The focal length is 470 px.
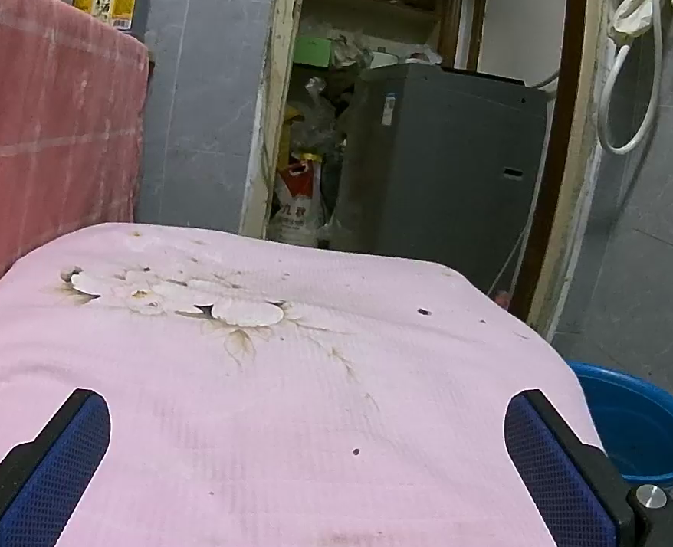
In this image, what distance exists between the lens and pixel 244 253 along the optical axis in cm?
48.8

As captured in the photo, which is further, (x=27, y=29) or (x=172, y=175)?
(x=172, y=175)

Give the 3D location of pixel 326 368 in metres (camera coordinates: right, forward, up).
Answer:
(-0.006, 0.270, -0.056)

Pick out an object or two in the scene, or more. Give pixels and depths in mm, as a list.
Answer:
- pink quilted cloth (224,509): 169 mm

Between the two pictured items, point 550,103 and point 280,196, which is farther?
point 280,196

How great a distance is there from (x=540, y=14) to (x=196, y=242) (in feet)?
4.885

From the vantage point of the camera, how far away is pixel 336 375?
0.267m

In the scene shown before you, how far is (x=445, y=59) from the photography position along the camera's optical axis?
1.971m

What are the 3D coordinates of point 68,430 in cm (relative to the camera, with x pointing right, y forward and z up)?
(-5.6, 8.5, -3.4)

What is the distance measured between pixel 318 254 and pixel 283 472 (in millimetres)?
353

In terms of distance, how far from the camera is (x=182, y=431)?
0.677 ft

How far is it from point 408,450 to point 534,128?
134.4 centimetres

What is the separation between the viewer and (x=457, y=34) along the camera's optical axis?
6.293 ft

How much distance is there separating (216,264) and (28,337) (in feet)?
0.728

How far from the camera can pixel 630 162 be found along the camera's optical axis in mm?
937

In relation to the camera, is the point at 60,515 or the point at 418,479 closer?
the point at 60,515

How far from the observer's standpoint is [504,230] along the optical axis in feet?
4.554

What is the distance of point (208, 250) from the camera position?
0.465 m
